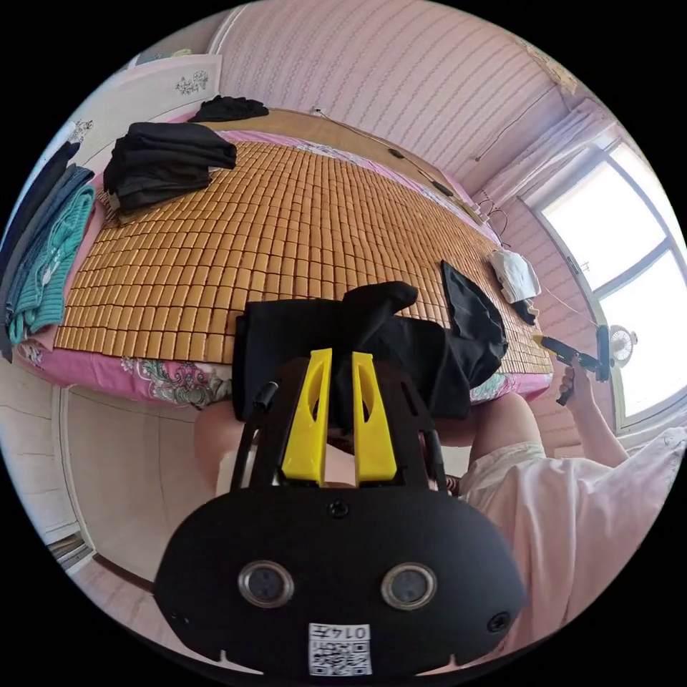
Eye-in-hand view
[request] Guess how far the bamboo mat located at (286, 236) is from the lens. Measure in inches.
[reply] 14.9 in.
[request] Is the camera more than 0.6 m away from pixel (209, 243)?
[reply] No.
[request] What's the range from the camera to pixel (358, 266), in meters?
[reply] 0.421 m.
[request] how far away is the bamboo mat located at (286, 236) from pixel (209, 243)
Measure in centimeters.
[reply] 16.1 cm.
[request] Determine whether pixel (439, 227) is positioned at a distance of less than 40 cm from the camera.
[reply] No.
